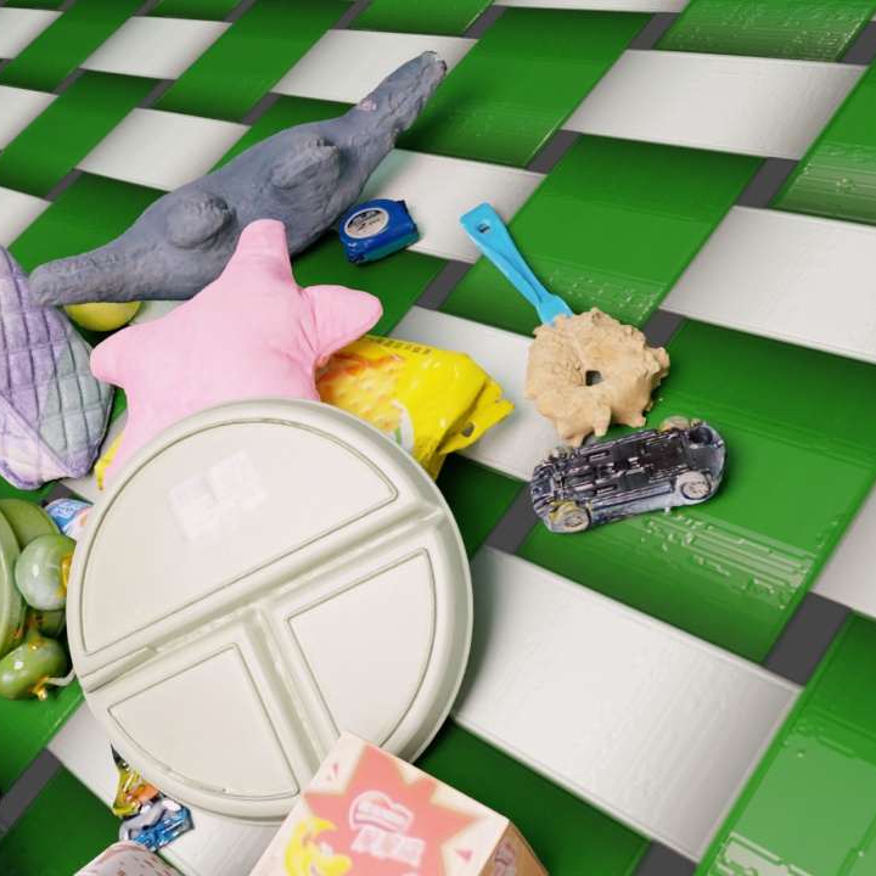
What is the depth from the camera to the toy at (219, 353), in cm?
66.7
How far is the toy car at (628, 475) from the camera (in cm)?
61.0
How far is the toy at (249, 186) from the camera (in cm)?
84.9
